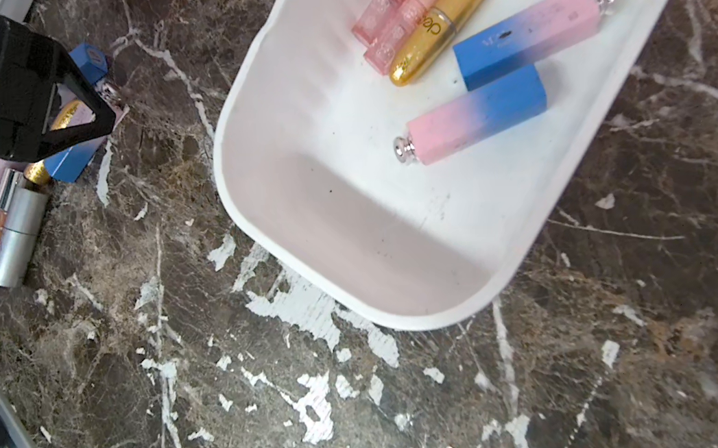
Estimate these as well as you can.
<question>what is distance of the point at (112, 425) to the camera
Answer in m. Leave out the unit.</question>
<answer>0.321</answer>
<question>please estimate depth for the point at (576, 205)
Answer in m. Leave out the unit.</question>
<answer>0.235</answer>
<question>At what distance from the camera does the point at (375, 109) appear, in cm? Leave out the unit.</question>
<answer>28.2</answer>
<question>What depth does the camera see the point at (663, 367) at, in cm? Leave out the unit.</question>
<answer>21.1</answer>
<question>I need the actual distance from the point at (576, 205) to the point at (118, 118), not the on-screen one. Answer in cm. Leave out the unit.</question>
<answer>33.3</answer>
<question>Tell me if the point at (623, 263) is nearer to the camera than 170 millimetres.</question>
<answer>nope</answer>
